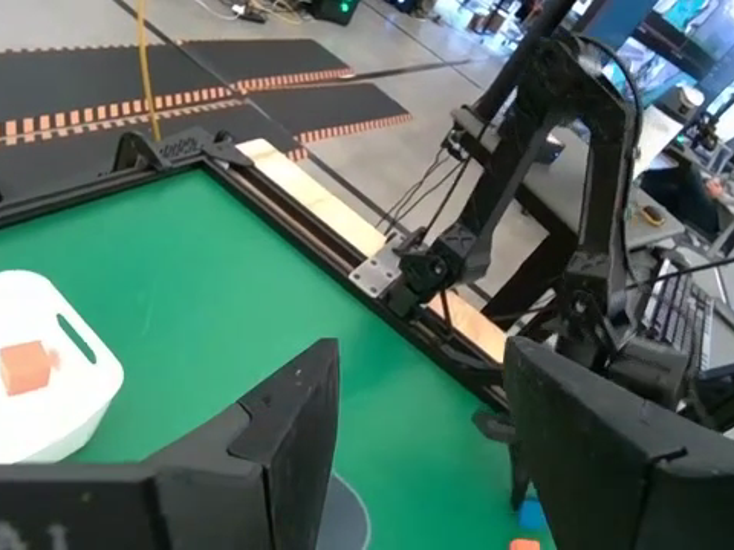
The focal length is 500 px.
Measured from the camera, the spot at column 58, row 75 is 2.14 m away.
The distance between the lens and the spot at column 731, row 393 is 0.51 m.
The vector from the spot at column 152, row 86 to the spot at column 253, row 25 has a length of 1.49 m.
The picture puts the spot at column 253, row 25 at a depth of 3.59 m.
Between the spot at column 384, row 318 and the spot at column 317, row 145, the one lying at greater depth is the spot at column 317, row 145.
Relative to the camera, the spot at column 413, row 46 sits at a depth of 5.11 m.
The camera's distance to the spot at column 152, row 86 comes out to 2.42 m.
